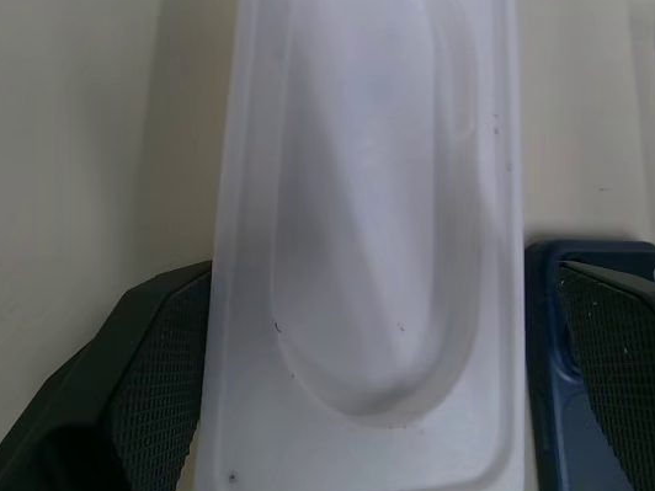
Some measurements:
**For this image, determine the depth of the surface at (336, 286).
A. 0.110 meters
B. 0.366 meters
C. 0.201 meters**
A. 0.110 meters

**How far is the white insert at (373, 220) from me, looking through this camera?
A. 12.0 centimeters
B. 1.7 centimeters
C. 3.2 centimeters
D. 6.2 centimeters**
A. 12.0 centimeters

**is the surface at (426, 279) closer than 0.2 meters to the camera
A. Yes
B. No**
A. Yes

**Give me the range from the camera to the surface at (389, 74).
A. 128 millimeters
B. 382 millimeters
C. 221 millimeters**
A. 128 millimeters

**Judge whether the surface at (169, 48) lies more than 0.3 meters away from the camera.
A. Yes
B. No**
B. No

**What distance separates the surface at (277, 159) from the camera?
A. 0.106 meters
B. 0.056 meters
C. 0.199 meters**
A. 0.106 meters

